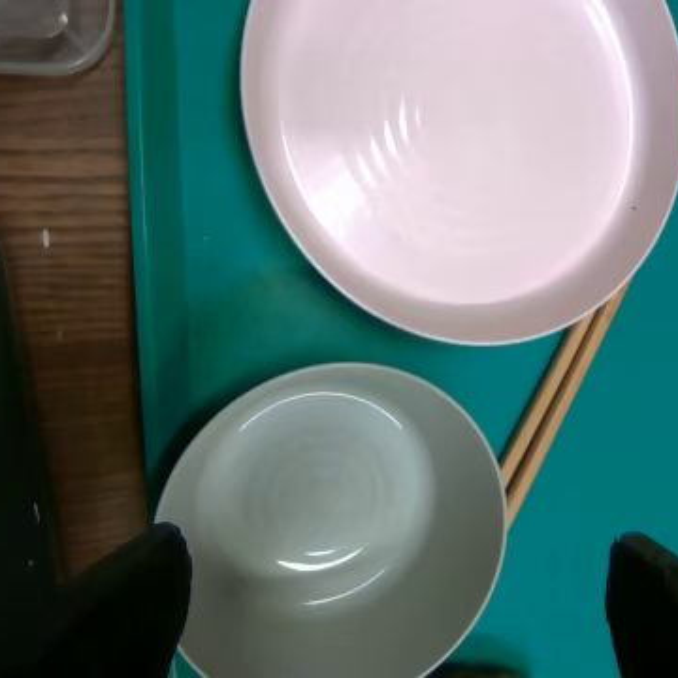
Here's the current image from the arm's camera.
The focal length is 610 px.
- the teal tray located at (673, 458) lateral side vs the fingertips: right
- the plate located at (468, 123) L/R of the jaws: right
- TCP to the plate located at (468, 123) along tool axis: 19 cm
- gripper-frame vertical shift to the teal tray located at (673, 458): 11 cm down
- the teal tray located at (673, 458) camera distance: 30 cm
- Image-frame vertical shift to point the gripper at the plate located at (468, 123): up
